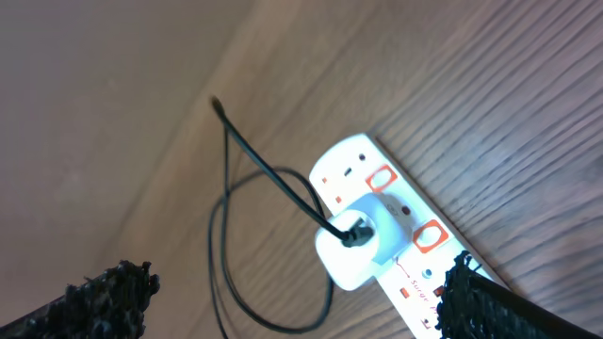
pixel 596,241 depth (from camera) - 17.6 cm
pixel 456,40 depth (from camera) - 23.5 cm
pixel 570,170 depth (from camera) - 18.6 cm
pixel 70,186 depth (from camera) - 49.9 cm
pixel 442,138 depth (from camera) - 23.6 cm
